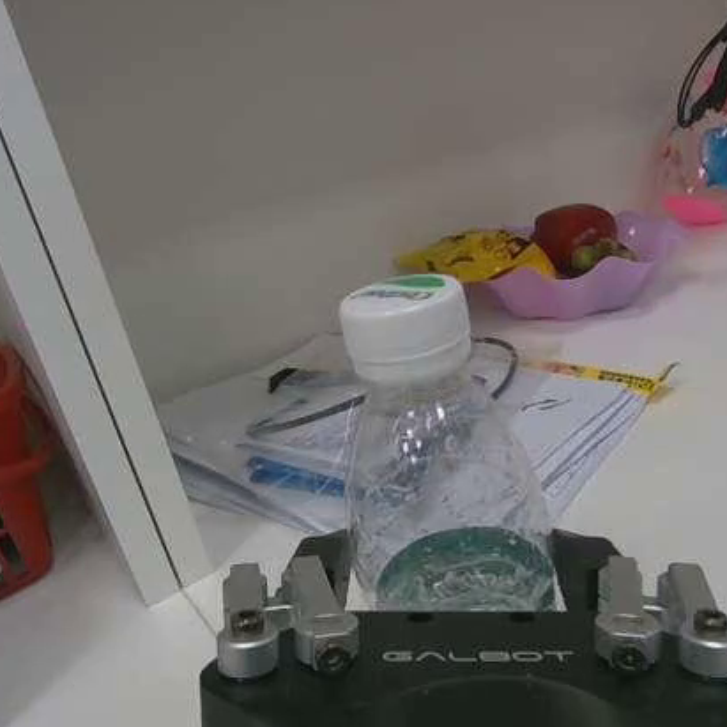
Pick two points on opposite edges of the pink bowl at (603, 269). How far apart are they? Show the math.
Real span ≈ 18.5 cm
Opposite edges: (515, 315), (681, 229)
Span in the image = √((681 - 515)² + (315 - 229)²) = 187 px
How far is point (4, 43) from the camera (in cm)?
26.5
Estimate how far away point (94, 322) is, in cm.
30.9
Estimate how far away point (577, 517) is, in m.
0.369
